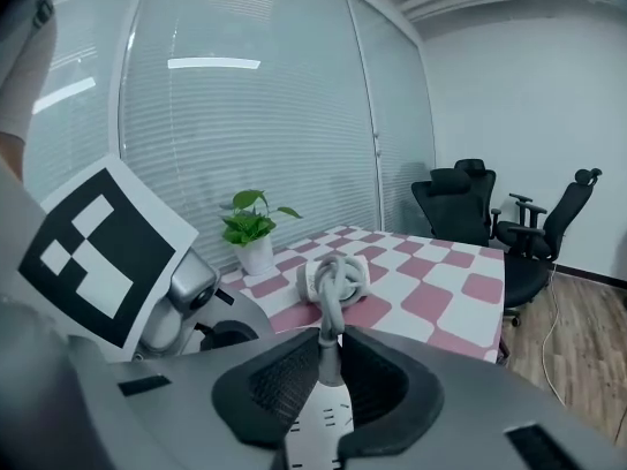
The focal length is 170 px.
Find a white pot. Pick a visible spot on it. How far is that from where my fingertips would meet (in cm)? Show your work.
Where the fingertips would meet: at (326, 322), depth ~ 10.7 cm
White pot: at (257, 255), depth ~ 40.7 cm
Forward = object depth - fingertip depth = 40.7 - 10.7 = 30.0 cm
Right of the fingertips ~ -18.9 cm
Down from the fingertips ~ -1.7 cm
Total distance = sqrt(forward**2 + right**2 + down**2) = sqrt(30.0**2 + (-18.9)**2 + (-1.7)**2) = 35.5 cm
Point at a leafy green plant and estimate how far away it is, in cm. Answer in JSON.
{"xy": [247, 225], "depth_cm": 39.9}
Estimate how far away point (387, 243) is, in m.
0.51
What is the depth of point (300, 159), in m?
0.64
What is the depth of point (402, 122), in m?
1.07
